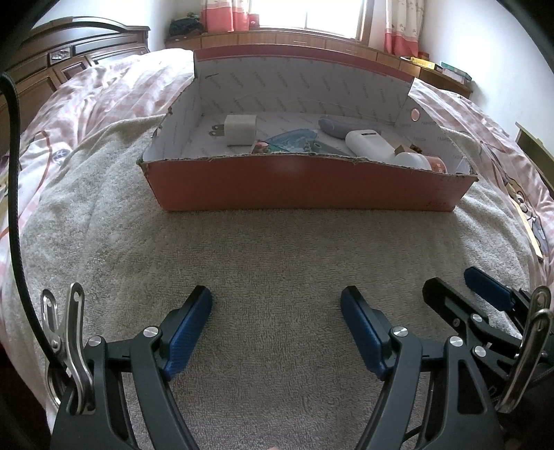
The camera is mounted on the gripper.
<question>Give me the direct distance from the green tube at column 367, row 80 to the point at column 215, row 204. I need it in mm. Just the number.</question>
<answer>not in this picture</answer>
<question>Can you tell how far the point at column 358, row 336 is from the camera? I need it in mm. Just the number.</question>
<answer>86</answer>
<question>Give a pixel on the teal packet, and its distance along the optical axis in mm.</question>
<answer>column 291, row 138, 182 mm</answer>
